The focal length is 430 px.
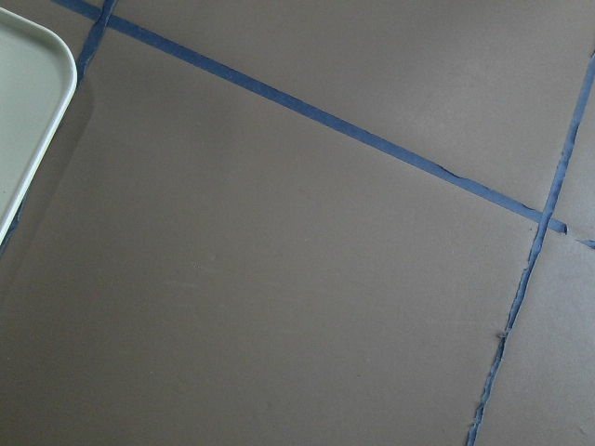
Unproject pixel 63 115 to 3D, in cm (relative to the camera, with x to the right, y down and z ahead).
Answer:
(-16.9, -7.9, 31.1)

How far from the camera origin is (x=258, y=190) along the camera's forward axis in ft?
1.11

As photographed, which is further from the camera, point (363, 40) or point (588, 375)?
point (588, 375)

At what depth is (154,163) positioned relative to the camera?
12.74 inches

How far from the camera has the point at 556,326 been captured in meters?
0.39

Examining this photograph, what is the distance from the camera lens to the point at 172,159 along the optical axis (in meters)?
0.33

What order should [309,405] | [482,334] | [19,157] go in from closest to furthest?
[19,157]
[309,405]
[482,334]

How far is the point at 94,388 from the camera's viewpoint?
0.31 m

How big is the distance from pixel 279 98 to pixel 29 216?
0.666 feet

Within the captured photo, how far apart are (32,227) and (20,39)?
0.13m

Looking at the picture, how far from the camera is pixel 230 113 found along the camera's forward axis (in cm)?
33.6

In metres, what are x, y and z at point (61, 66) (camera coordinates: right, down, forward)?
(-0.169, -0.114, 0.308)

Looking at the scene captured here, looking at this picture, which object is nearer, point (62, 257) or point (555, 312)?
point (62, 257)

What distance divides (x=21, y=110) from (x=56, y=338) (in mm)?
164

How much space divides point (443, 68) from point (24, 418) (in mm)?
424

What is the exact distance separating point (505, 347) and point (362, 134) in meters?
0.23

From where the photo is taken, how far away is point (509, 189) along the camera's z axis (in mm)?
382

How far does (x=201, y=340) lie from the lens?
328mm

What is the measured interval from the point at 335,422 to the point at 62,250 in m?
0.25

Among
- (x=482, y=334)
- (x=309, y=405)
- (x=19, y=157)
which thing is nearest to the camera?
(x=19, y=157)

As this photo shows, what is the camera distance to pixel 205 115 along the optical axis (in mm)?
332

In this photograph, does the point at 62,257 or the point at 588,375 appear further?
the point at 588,375

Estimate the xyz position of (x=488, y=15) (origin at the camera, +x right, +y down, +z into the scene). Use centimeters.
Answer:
(16.8, -18.6, 38.1)
